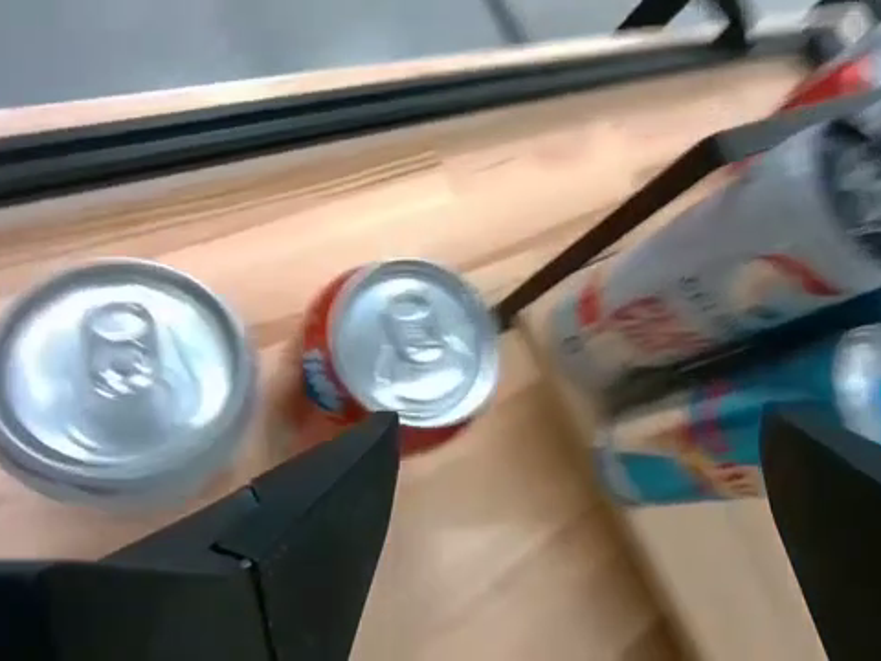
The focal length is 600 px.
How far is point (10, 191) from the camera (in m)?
0.243
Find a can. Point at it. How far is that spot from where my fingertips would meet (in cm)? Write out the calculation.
Where the fingertips would meet: at (567, 439), depth ≈ 11.0 cm
Can: at (114, 373), depth ≈ 14.2 cm
Forward = object depth − fingertip depth = 14.2 − 11.0 = 3.2 cm
Right of the fingertips ≈ -10.6 cm
Down from the fingertips ≈ -1.0 cm
Total distance = √(forward² + right² + down²) = √(3.2² + (-10.6)² + (-1.0)²) = 11.1 cm
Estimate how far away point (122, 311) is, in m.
0.146
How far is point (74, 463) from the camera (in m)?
0.136
